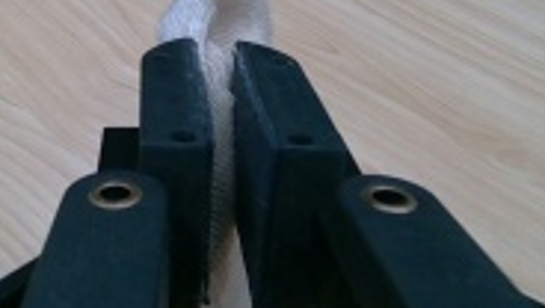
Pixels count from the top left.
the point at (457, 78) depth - 37.4 centimetres
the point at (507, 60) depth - 39.0 centimetres
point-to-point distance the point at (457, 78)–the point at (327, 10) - 8.5 centimetres
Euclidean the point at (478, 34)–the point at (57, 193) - 26.4 centimetres
